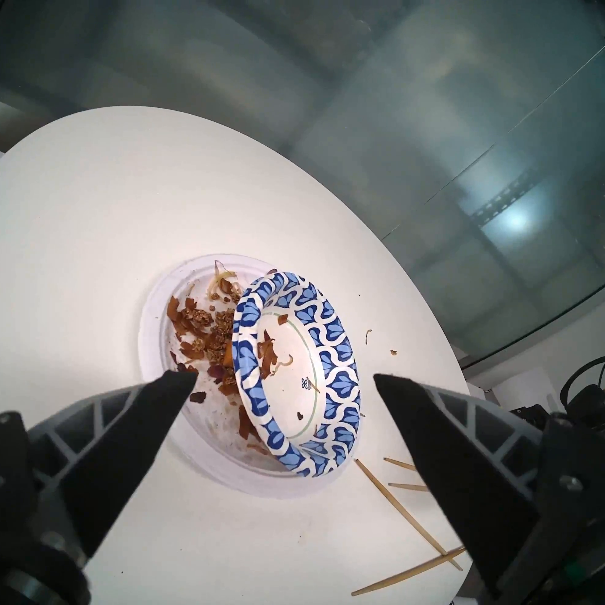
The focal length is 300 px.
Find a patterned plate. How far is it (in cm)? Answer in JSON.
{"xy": [303, 408], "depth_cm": 30.2}
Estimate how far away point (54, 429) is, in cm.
6.3
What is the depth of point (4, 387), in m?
0.159
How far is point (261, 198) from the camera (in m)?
0.526
